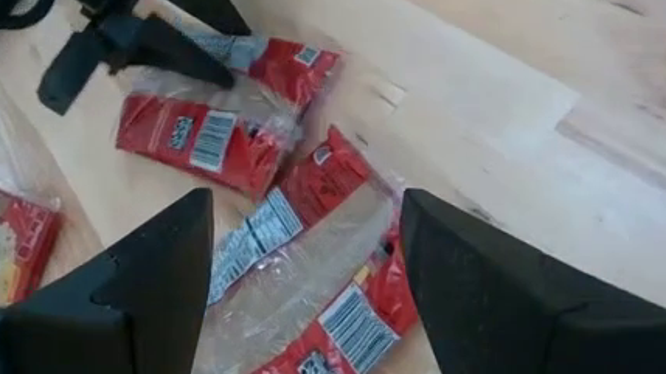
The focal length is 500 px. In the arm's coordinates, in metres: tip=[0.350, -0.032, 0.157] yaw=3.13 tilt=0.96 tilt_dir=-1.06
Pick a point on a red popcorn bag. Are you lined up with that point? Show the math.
Red popcorn bag: at (219, 132)
Spot straight below the gripper: (490, 286)
Offset right in the image ≈ -0.151 m
Offset up in the image ≈ 0.108 m
Image right, in the arm's axes = (cos(yaw), sin(yaw)) = (cos(3.13), sin(3.13)) = (-1.000, 0.012)
Image up, in the arm's axes = (-sin(yaw), cos(yaw)) = (-0.012, -1.000)
Move = offset right * image right + offset up * image up = -0.151 * (-1.000, 0.012) + 0.108 * (-0.012, -1.000) = (0.150, -0.110) m
Target = tip + move = (0.350, -0.032) + (0.150, -0.110) = (0.500, -0.142) m
Length of the move = sqrt(0.150^2 + (-0.110)^2) = 0.186 m
Lined up (within 0.02 m)? 0.186 >= 0.02, so no
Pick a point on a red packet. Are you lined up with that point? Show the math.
Red packet: at (368, 317)
Spot straight below the gripper: (490, 286)
Offset right in the image ≈ -0.061 m
Offset up in the image ≈ -0.012 m
Image right, in the arm's axes = (cos(yaw), sin(yaw)) = (cos(3.13), sin(3.13)) = (-1.000, 0.012)
Image up, in the arm's axes = (-sin(yaw), cos(yaw)) = (-0.012, -1.000)
Move = offset right * image right + offset up * image up = -0.061 * (-1.000, 0.012) + (-0.012) * (-0.012, -1.000) = (0.061, 0.011) m
Target = tip + move = (0.350, -0.032) + (0.061, 0.011) = (0.411, -0.021) m
Length of the move = sqrt(0.061^2 + 0.011^2) = 0.062 m
Lined up (within 0.02 m)? 0.062 >= 0.02, so no
